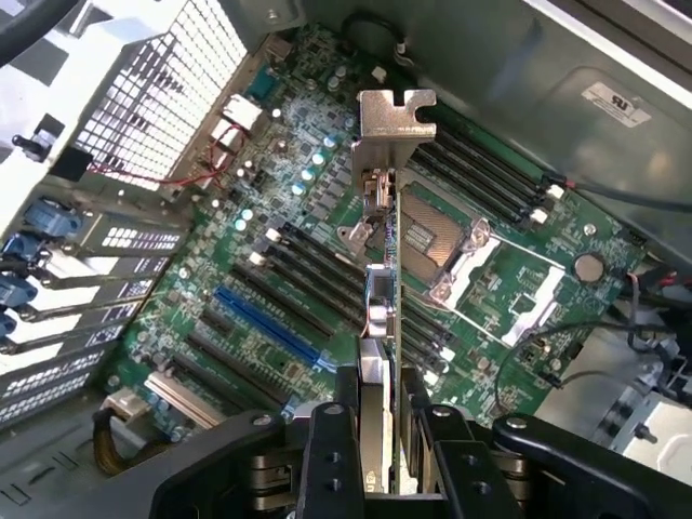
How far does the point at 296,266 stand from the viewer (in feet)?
1.022

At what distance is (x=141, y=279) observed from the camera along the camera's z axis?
298 mm

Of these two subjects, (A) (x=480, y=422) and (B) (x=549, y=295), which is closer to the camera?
(B) (x=549, y=295)

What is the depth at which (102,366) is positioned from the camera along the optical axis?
325mm

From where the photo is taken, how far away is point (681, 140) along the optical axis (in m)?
0.193

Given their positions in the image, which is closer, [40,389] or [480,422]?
[40,389]

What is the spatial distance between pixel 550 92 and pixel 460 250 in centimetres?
11.8

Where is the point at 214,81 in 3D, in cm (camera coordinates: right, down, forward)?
(-8.2, -11.5, 26.5)

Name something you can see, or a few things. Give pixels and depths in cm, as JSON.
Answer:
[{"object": "motherboard", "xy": [270, 216], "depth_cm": 31.7}, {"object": "processor socket", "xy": [443, 243], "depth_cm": 30.8}, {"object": "gpu", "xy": [380, 323], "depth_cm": 15.2}]

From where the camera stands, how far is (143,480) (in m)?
0.078

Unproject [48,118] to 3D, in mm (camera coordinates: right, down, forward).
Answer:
(-120, -59, 170)

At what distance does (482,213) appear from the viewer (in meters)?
0.308

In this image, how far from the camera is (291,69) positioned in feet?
1.030

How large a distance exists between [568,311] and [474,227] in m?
0.091

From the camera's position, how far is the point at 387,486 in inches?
5.30

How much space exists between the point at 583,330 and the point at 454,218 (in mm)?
123

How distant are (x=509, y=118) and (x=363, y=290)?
15.1 centimetres

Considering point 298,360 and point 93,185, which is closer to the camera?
point 93,185
